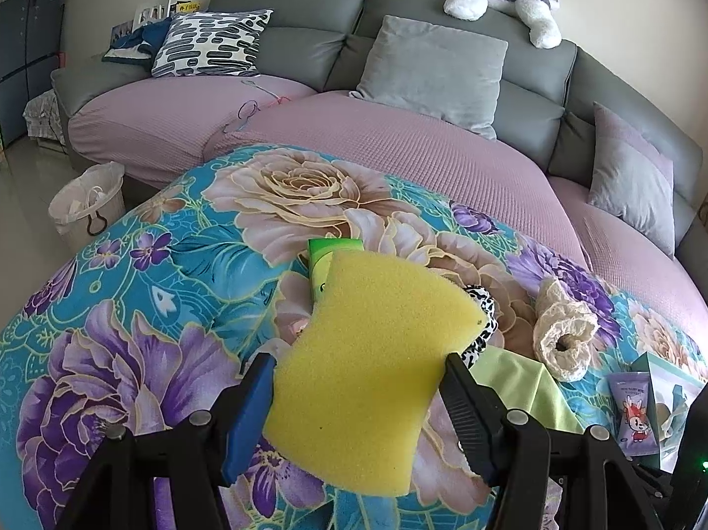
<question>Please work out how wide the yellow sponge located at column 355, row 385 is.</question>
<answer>approximately 2.2 inches</answer>
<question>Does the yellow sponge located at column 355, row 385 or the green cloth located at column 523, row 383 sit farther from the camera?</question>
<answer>the green cloth</answer>
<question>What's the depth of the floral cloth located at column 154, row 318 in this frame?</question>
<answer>approximately 7.6 inches</answer>
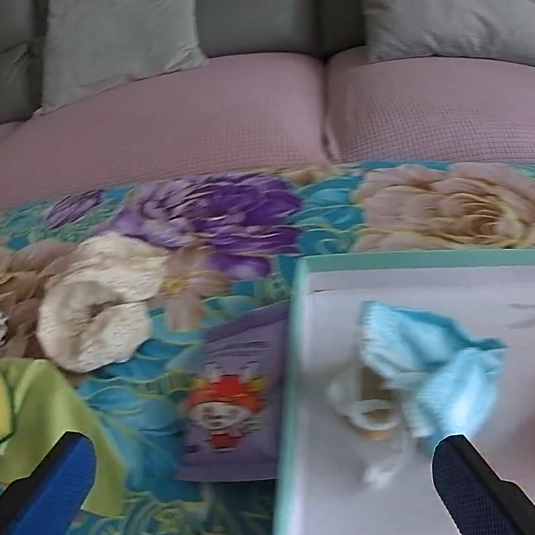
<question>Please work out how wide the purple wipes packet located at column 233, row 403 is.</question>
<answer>approximately 2.0 inches</answer>
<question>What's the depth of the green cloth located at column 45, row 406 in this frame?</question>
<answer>approximately 9.3 inches</answer>
